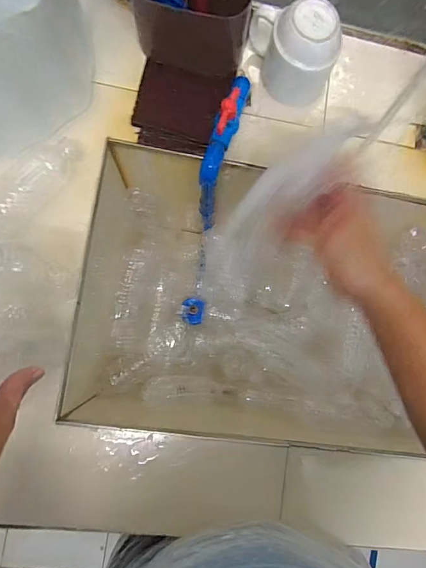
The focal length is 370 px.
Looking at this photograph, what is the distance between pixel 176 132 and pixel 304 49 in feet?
0.671

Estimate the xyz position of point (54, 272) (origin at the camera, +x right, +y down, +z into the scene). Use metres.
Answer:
(-0.204, -0.013, 0.512)

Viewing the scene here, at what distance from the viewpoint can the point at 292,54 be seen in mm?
512

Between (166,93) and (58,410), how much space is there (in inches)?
18.77

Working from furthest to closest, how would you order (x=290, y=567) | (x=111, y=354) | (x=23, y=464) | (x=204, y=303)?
(x=204, y=303), (x=111, y=354), (x=23, y=464), (x=290, y=567)

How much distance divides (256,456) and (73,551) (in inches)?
47.81

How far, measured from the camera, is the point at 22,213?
1.683ft

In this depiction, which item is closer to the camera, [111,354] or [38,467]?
[38,467]

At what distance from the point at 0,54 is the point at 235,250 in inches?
17.76

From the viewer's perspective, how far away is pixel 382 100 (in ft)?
2.137

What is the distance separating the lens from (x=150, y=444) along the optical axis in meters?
0.498

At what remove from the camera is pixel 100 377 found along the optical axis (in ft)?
2.180

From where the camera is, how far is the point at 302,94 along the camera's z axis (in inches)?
22.87

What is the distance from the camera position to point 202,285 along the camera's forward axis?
0.763 m

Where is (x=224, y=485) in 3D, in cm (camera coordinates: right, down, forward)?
(1.7, 28.8, 51.6)

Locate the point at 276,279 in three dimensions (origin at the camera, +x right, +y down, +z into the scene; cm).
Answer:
(12.7, -0.6, 72.8)

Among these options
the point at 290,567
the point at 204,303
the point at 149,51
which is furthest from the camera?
the point at 204,303

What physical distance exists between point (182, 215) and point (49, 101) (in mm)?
397

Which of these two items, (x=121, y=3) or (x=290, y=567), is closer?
(x=290, y=567)

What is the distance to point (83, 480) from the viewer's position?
514 mm

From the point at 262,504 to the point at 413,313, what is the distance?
355 mm

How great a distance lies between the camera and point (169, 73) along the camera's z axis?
0.593 m

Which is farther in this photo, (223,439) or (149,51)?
(149,51)
